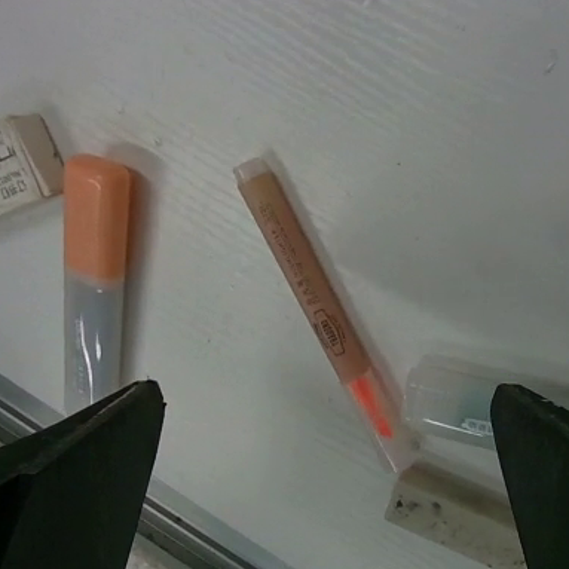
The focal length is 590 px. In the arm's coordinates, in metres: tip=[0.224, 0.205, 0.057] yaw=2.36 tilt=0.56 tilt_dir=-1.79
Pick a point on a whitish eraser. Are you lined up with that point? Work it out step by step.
Whitish eraser: at (462, 513)
Spot straight below the gripper: (378, 314)
Error right in the image ~ 0.034 m
Error up in the image ~ -0.067 m
Image right, in the arm's axes = (cos(yaw), sin(yaw)) = (cos(2.36), sin(2.36)) = (-0.710, 0.704)
Image up, in the arm's axes = (-sin(yaw), cos(yaw)) = (-0.704, -0.710)
Move = error right * image right + error up * image up = 0.034 * (-0.710, 0.704) + (-0.067) * (-0.704, -0.710) = (0.023, 0.072) m
New position = tip + move = (0.224, 0.205) + (0.023, 0.072) = (0.247, 0.277) m
Distance to move = sqrt(0.023**2 + 0.072**2) = 0.076 m
Lined up (within 0.02 m)? 0.076 >= 0.02, so no
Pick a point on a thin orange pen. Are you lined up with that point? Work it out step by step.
Thin orange pen: at (321, 317)
Spot straight below the gripper: (378, 314)
Error right in the image ~ -0.018 m
Error up in the image ~ -0.001 m
Image right, in the arm's axes = (cos(yaw), sin(yaw)) = (cos(2.36), sin(2.36)) = (-0.710, 0.704)
Image up, in the arm's axes = (-sin(yaw), cos(yaw)) = (-0.704, -0.710)
Move = error right * image right + error up * image up = -0.018 * (-0.710, 0.704) + (-0.001) * (-0.704, -0.710) = (0.013, -0.012) m
New position = tip + move = (0.224, 0.205) + (0.013, -0.012) = (0.237, 0.193) m
Distance to move = sqrt(0.013**2 + (-0.012)**2) = 0.018 m
Lined up (within 0.02 m)? 0.018 < 0.02, so yes
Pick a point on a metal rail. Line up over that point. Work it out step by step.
Metal rail: at (225, 554)
Spot straight below the gripper: (378, 314)
Error right in the image ~ -0.078 m
Error up in the image ~ -0.143 m
Image right, in the arm's axes = (cos(yaw), sin(yaw)) = (cos(2.36), sin(2.36)) = (-0.710, 0.704)
Image up, in the arm's axes = (-sin(yaw), cos(yaw)) = (-0.704, -0.710)
Move = error right * image right + error up * image up = -0.078 * (-0.710, 0.704) + (-0.143) * (-0.704, -0.710) = (0.156, 0.047) m
New position = tip + move = (0.224, 0.205) + (0.156, 0.047) = (0.380, 0.252) m
Distance to move = sqrt(0.156**2 + 0.047**2) = 0.163 m
Lined up already (within 0.02 m)? 0.163 >= 0.02, so no
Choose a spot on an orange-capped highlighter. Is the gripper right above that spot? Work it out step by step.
Orange-capped highlighter: at (95, 280)
Spot straight below the gripper: (378, 314)
Error right in the image ~ -0.103 m
Error up in the image ~ 0.007 m
Image right, in the arm's axes = (cos(yaw), sin(yaw)) = (cos(2.36), sin(2.36)) = (-0.710, 0.704)
Image up, in the arm's axes = (-sin(yaw), cos(yaw)) = (-0.704, -0.710)
Move = error right * image right + error up * image up = -0.103 * (-0.710, 0.704) + 0.007 * (-0.704, -0.710) = (0.068, -0.077) m
New position = tip + move = (0.224, 0.205) + (0.068, -0.077) = (0.292, 0.128) m
Distance to move = sqrt(0.068**2 + (-0.077)**2) = 0.103 m
Lined up (within 0.02 m)? 0.103 >= 0.02, so no
